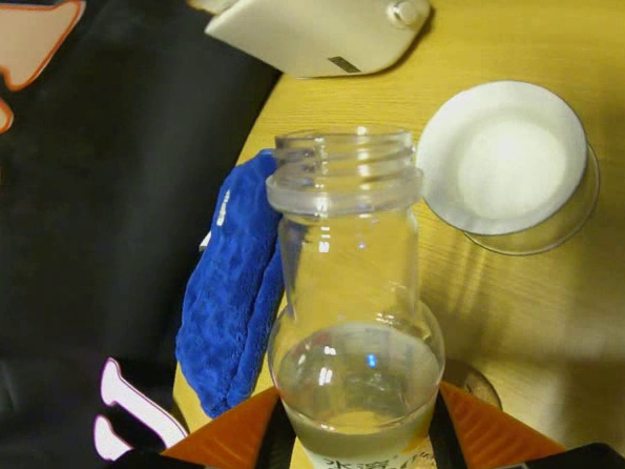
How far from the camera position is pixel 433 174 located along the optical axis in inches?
5.99

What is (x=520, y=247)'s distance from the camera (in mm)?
155

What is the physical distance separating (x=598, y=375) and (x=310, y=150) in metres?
0.178

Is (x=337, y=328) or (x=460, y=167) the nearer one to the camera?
(x=337, y=328)

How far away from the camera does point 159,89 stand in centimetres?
35.6

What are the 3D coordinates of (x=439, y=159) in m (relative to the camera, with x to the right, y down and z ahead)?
(0.062, -0.043, 0.153)

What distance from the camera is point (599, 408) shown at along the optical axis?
3.95 inches

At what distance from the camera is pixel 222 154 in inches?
17.54

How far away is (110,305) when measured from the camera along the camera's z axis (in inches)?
16.84

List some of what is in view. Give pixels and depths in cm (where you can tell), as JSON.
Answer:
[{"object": "white teacup", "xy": [505, 161], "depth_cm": 13.9}, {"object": "brown coaster", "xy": [473, 384]}]

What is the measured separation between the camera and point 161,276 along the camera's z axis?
0.464 metres

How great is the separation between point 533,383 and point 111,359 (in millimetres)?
570

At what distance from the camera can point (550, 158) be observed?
11.9 cm

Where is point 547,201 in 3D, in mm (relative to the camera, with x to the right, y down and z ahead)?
(94, -17, 111)

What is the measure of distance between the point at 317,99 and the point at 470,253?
269 mm

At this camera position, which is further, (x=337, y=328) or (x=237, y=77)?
(x=237, y=77)

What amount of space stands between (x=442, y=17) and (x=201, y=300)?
1.421 ft

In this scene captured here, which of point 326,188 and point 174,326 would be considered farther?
point 174,326
